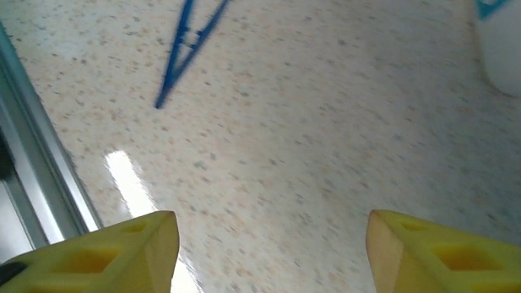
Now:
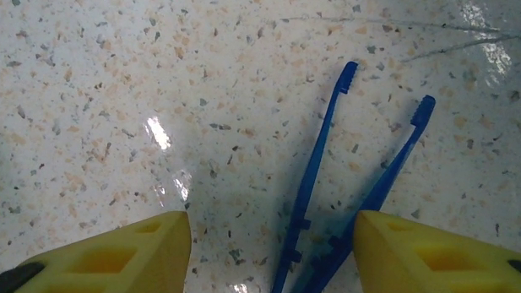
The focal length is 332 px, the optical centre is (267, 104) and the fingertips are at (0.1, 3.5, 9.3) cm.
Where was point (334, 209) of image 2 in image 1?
[199, 20]
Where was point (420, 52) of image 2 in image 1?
out of view
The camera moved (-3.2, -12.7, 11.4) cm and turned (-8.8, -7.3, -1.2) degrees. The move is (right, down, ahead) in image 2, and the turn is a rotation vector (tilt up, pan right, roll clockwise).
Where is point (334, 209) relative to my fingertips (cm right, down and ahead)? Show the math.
Same point in image 1: (199, 20)
Lens distortion: small
With the camera's turn undone = (199, 20) rotated by (8.8, 7.3, 1.2) degrees = (242, -36)
Shift in y = -36 − 209 = -245 px
Pixels from centre = -36 − 104 = -140 px
Depth = (focal length × move down − pixels from centre × move ahead) / shift = (332 × (-12.7) − (-140) × 11.4) / (-245) = (-4216.4 − (-1596)) / (-245) = -2620.4 / (-245) = 10.7 cm
Right of the camera = (x − centre x) × depth / focal length = (334 − 267) × 10.7 / 332 = 2.2 cm
Down from the camera = (y − centre y) × depth / focal length = (209 − 104) × 10.7 / 332 = 3.4 cm
Offset = (right, down, depth) − fingertips = (2.2, 3.4, 10.7) − (0.1, 3.5, 9.3) = (2.1, -0.1, 1.4) cm
Between the fingers? maybe
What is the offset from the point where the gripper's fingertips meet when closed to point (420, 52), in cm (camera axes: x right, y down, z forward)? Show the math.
Same point in image 1: out of view, so can't triangulate
Depth ≈ 10.3 cm
Right of the camera = (x − centre x) × depth / focal length = (420 − 267) × 10.3 / 332 = 4.7 cm
Down from the camera = (y − centre y) × depth / focal length = (52 − 104) × 10.3 / 332 = -1.6 cm
Offset = (right, down, depth) − fingertips = (4.7, -1.6, 10.3) − (0.1, 3.5, 9.3) = (4.6, -5.1, 1.0) cm
Between the fingers? no
